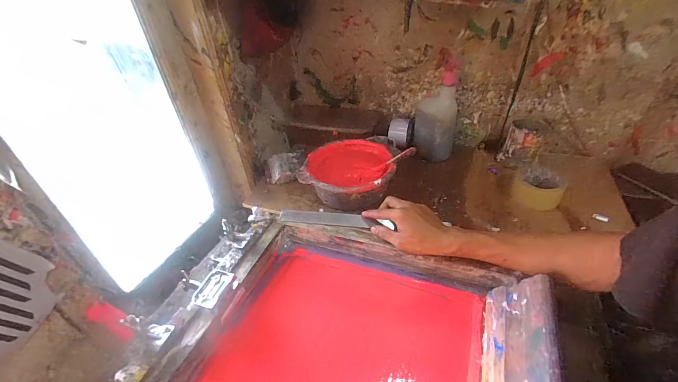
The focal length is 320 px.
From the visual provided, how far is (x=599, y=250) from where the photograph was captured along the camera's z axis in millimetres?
419

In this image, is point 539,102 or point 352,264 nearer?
point 352,264

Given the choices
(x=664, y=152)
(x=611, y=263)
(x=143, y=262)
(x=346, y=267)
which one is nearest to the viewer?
(x=611, y=263)

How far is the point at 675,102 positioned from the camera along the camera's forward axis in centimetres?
65.2

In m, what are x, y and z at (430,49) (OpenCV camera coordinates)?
(0.218, -0.337, 0.762)

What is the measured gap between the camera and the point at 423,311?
0.502 metres

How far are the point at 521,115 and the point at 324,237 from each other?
564 mm

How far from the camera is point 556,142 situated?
77.4 cm

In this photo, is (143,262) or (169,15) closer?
(169,15)

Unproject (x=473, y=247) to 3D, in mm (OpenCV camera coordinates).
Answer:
(204, 86, 486)

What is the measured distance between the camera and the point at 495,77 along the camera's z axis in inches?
29.37

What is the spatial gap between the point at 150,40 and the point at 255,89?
0.240 m

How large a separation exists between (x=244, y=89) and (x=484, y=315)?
656mm

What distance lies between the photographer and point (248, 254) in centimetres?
55.1

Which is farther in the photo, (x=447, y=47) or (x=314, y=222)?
(x=447, y=47)

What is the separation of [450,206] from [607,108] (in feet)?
1.371

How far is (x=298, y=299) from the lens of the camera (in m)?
0.521

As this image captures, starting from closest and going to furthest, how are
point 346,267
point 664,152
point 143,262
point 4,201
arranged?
1. point 4,201
2. point 346,267
3. point 664,152
4. point 143,262

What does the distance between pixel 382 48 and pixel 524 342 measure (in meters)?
0.695

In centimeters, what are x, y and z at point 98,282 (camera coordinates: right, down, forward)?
(-39.1, 14.8, 51.9)

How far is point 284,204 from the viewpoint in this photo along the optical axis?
2.350 ft

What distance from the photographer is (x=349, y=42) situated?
825 mm

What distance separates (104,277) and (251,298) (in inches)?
10.59
